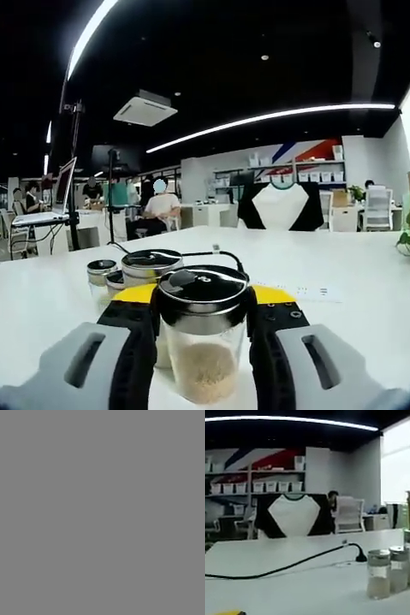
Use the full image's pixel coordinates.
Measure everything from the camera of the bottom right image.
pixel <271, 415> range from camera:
142.0 inches
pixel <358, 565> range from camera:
22.7 inches
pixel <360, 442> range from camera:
207.4 inches
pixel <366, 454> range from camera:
196.7 inches
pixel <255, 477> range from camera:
206.5 inches
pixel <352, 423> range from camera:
156.7 inches
